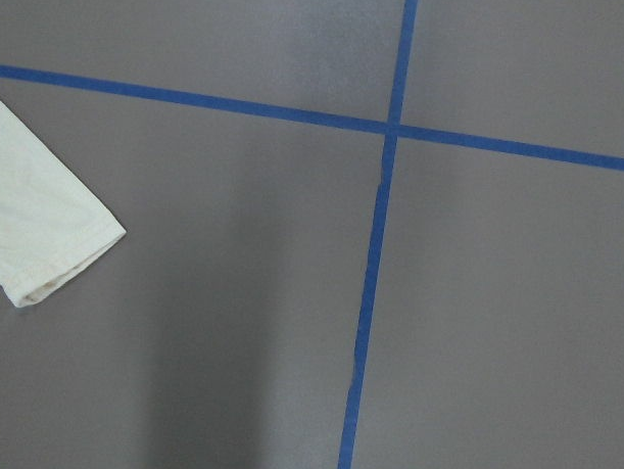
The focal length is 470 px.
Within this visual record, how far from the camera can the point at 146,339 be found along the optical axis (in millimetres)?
363

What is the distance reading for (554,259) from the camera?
0.368 metres

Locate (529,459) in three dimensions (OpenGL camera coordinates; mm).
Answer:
(165, -170, -358)

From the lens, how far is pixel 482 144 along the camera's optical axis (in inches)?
14.68

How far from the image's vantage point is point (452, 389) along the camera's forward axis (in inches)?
14.22

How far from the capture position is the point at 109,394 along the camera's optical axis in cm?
36.0

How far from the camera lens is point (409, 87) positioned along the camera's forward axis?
376mm

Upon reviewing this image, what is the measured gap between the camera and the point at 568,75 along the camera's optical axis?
0.376 m

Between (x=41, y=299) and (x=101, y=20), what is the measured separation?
227 millimetres

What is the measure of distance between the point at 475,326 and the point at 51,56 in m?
0.398

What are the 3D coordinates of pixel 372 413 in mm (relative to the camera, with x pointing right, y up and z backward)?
(46, -136, -360)

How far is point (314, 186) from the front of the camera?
371 mm

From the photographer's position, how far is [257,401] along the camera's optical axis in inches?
14.17

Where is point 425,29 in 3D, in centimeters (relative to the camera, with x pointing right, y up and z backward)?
(9.1, 16.5, -37.9)

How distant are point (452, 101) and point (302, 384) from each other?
0.251m

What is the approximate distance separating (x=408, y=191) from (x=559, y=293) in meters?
0.141

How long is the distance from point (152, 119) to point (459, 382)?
0.315 m

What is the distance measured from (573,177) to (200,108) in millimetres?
300
